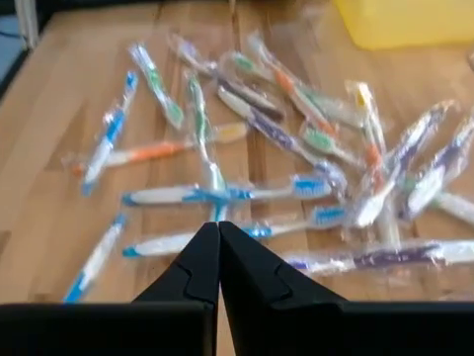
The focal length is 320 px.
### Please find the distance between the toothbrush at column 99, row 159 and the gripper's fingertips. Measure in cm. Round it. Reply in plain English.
Distance from the claw tips to the toothbrush at column 99, row 159 is estimated at 23 cm.

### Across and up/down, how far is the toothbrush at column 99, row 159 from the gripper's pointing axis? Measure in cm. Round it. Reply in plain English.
The sideways and vertical offset from the gripper's axis to the toothbrush at column 99, row 159 is 10 cm to the left and 4 cm down.

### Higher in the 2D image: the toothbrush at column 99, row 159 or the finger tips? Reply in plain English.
The toothbrush at column 99, row 159 is higher in the 2D image.

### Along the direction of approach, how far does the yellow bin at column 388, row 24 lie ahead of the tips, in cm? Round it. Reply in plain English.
Measured along the approach axis, the fingertips are short of the yellow bin at column 388, row 24 by 31 cm.

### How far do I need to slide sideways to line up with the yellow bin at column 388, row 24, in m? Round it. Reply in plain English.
Centering the tool tip on the yellow bin at column 388, row 24 calls for a sideways translation of 0.21 m to the right.

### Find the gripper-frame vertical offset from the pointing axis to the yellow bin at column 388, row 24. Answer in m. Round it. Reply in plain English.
The up/down move of the end effector in its own frame that lines it up with the yellow bin at column 388, row 24 is 0.09 m up.

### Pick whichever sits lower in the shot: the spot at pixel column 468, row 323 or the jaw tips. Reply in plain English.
The spot at pixel column 468, row 323 is lower in the shot.

